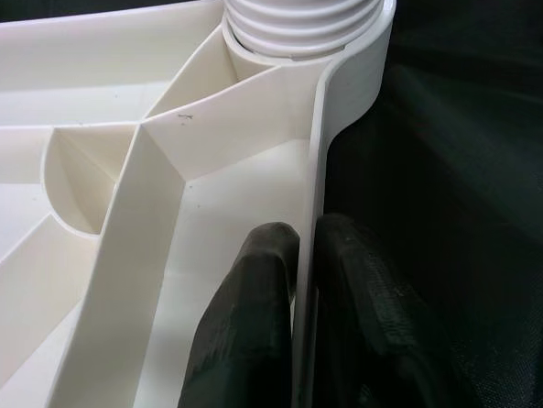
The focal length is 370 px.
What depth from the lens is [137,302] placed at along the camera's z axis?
129 millimetres

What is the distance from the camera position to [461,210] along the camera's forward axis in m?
0.12

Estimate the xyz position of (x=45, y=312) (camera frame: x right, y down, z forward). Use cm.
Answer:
(-8.4, 4.0, 13.7)

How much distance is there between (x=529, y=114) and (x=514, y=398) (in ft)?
0.33

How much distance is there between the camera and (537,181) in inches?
4.90

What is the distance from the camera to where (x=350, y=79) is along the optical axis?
0.424ft

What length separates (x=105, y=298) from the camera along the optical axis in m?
0.11

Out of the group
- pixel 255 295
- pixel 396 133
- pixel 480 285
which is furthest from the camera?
pixel 396 133

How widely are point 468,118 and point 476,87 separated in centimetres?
1.7

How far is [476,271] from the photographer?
0.11 m

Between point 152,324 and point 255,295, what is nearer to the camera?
point 255,295

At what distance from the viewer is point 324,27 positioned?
11.6 centimetres

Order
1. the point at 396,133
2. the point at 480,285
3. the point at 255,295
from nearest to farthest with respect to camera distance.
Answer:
the point at 255,295 < the point at 480,285 < the point at 396,133

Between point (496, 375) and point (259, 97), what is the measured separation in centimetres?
11.1

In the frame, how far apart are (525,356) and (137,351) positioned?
11.6cm

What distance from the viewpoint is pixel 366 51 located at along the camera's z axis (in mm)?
124

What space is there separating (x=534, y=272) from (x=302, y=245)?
0.07 metres

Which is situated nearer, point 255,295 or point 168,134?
point 255,295

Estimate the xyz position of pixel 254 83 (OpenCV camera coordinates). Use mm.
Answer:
(-6, -42, 130)

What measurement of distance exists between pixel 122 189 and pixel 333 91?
0.262 feet

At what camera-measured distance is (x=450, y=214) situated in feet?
0.41

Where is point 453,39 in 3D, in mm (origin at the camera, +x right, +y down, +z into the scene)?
(79, -72, 163)

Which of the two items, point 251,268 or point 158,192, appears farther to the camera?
point 158,192
